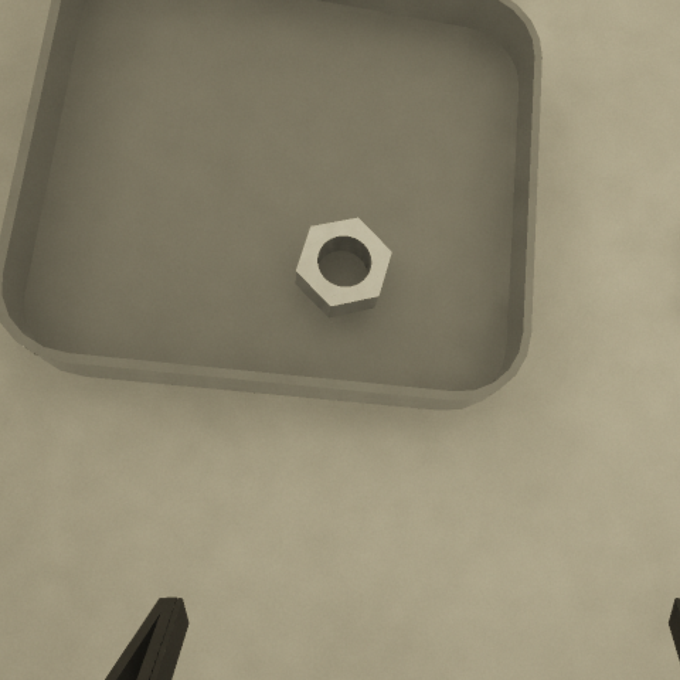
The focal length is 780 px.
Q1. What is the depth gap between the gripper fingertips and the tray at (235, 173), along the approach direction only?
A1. 0.209 meters

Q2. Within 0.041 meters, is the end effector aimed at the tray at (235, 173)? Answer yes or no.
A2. no

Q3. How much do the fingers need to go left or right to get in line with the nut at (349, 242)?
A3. left 0.032 meters

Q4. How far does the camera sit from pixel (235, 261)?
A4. 0.302 meters

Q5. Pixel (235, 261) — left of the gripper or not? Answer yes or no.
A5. yes

